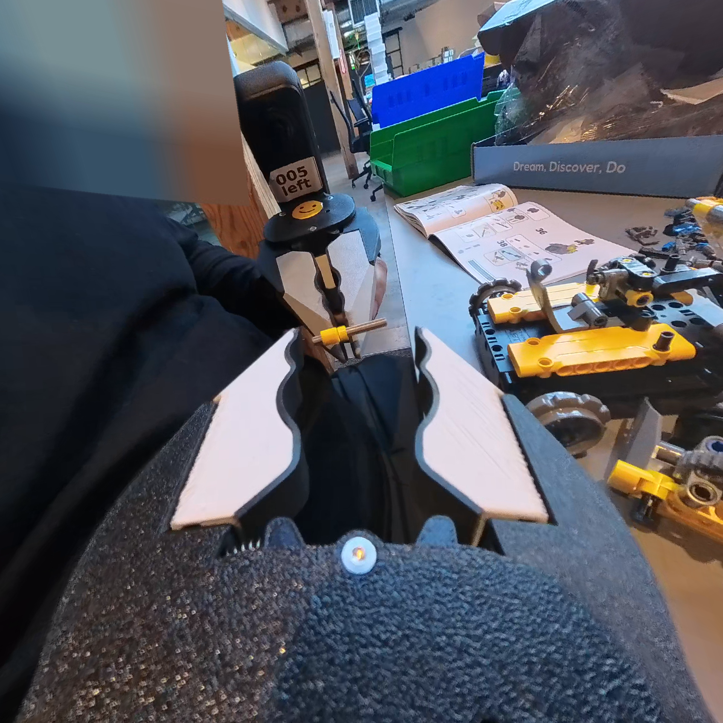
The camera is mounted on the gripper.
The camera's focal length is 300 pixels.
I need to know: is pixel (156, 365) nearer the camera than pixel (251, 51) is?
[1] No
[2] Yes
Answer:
2
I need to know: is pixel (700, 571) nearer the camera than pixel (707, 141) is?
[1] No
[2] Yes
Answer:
2
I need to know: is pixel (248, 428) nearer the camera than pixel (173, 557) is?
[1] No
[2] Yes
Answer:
1
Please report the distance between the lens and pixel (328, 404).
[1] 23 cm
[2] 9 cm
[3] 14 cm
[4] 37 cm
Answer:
1
